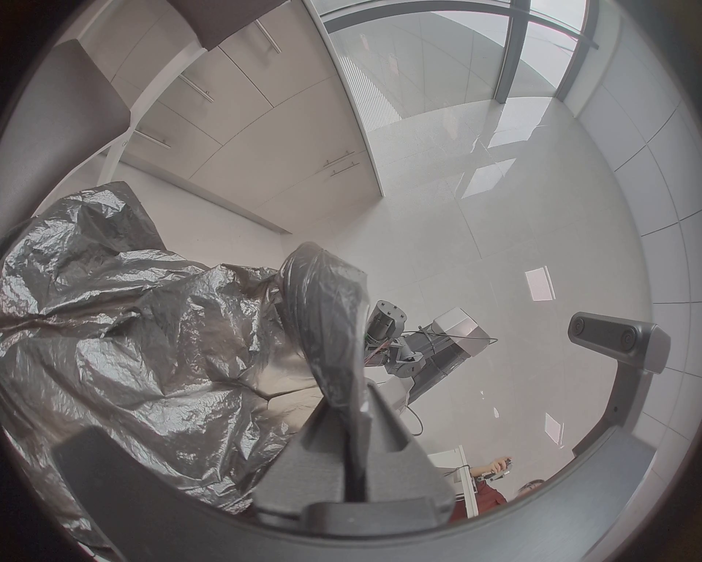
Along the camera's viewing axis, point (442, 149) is 1043 millimetres out.
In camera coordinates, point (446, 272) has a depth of 1006 millimetres.
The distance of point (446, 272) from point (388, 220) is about 464 millimetres.
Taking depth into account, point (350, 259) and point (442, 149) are 984 millimetres apart.
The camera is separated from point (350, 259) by 1154 millimetres.
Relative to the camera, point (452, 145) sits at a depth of 1024 millimetres.
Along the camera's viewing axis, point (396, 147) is 1127 millimetres out.
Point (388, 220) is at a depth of 1111 millimetres.
